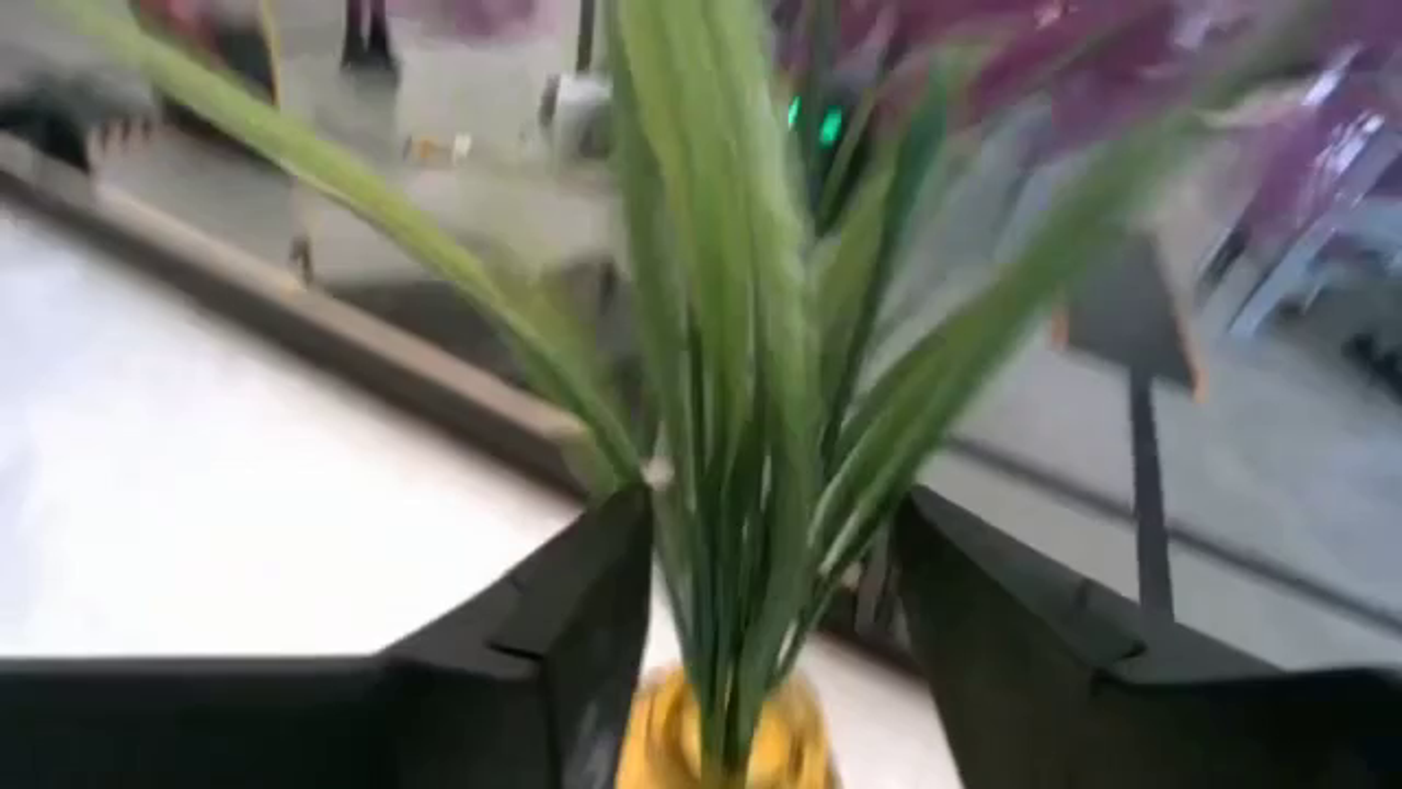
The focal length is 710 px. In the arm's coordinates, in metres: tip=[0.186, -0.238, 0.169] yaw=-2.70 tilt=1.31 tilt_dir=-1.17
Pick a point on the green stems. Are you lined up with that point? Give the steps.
Green stems: at (734, 441)
Spot straight below the gripper: (779, 519)
Offset right in the image ≈ -0.010 m
Offset up in the image ≈ 0.000 m
Image right, in the arm's axes = (cos(yaw), sin(yaw)) = (cos(-2.70), sin(-2.70)) = (-0.904, -0.427)
Image up, in the arm's axes = (-sin(yaw), cos(yaw)) = (0.427, -0.904)
Move = offset right * image right + offset up * image up = -0.010 * (-0.904, -0.427) + 0.000 * (0.427, -0.904) = (0.009, 0.004) m
Target = tip + move = (0.186, -0.238) + (0.009, 0.004) = (0.195, -0.234) m
Distance to move = sqrt(0.009^2 + 0.004^2) = 0.010 m
Lined up (within 0.02 m)? 0.010 < 0.02, so yes
